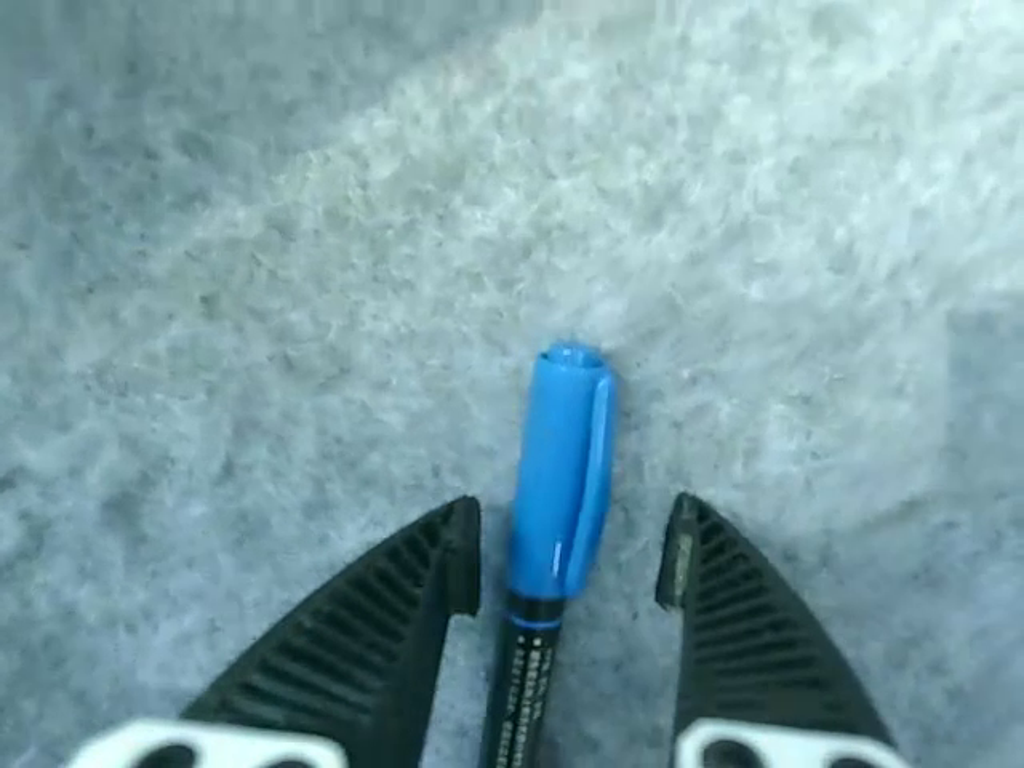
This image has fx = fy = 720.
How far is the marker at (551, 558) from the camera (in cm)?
12.0
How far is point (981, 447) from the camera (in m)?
0.112
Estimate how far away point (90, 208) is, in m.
0.123
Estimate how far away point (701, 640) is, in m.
0.091
